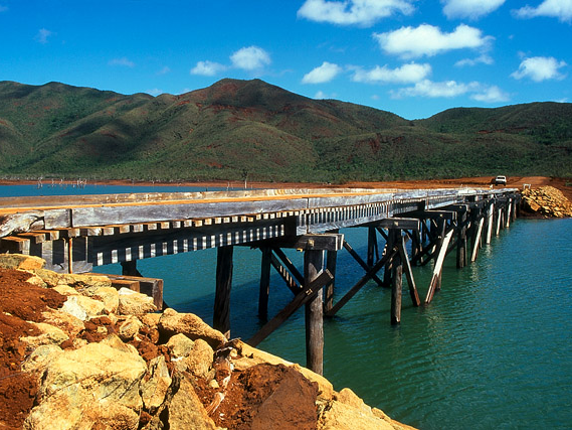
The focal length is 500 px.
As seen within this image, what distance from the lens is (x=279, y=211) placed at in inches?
330

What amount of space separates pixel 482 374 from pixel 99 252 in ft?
24.5

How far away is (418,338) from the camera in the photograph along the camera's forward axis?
11564 millimetres

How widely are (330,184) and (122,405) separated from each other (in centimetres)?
5665

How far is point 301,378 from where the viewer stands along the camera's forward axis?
411 cm

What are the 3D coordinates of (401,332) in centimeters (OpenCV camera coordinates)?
(278, 283, 1203)

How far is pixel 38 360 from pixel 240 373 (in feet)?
4.87

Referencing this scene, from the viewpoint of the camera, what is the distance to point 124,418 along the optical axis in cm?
325

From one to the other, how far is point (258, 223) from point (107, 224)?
3246mm

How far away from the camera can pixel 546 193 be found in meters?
41.5

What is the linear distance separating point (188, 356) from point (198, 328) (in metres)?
0.33

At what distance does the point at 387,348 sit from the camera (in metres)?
11.0

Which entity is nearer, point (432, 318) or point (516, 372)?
point (516, 372)

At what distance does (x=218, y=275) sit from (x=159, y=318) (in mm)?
5928

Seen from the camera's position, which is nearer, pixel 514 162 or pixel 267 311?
pixel 267 311

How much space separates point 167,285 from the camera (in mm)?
16529

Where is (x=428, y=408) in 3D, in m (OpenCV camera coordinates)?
(2.36, 3.19, 8.25)

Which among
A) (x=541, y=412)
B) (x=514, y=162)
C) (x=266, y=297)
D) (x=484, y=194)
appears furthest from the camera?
(x=514, y=162)

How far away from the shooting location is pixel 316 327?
334 inches

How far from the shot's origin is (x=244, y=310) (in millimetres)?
13714

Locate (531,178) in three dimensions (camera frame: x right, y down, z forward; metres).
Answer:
(28.38, -4.18, 57.58)

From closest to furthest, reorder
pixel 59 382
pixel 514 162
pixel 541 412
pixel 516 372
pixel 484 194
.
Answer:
pixel 59 382 < pixel 541 412 < pixel 516 372 < pixel 484 194 < pixel 514 162

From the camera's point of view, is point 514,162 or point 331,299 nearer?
point 331,299
